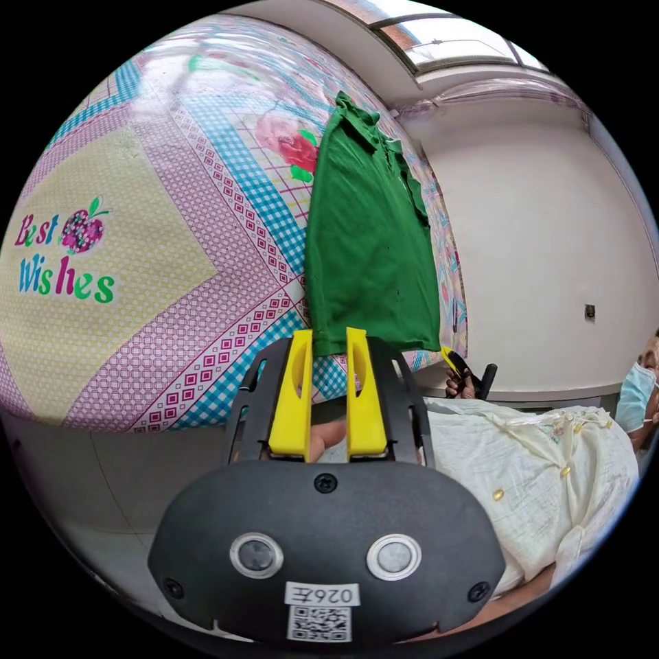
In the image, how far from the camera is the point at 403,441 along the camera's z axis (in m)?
0.06

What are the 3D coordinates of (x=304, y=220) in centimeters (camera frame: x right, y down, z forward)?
(-3.4, -13.2, 20.1)

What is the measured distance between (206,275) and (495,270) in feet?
5.27

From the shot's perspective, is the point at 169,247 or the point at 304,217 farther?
the point at 304,217

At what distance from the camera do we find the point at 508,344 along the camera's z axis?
1018 millimetres

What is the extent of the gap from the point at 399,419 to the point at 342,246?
23.2 cm

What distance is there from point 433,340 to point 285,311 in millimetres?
565

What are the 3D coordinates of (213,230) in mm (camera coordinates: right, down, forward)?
(-99, -85, 127)

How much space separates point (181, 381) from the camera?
11.0 centimetres

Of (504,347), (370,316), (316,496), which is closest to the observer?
(316,496)

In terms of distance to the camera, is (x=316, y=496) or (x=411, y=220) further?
(x=411, y=220)

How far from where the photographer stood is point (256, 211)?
0.15 metres

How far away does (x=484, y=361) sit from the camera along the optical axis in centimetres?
114.2

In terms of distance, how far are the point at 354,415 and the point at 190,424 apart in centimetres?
13.0

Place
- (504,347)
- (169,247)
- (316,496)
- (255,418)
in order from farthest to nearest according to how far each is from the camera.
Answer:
(504,347), (169,247), (255,418), (316,496)

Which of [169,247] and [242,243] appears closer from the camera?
[169,247]

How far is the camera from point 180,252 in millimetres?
111

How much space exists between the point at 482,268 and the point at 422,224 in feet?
2.88

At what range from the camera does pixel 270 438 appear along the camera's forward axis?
0.212 ft

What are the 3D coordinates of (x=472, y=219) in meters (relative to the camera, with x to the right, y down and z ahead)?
(1.072, -0.893, 1.105)

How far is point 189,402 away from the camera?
113mm

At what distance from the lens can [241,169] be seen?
0.14 meters

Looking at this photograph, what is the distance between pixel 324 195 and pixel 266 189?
88 millimetres
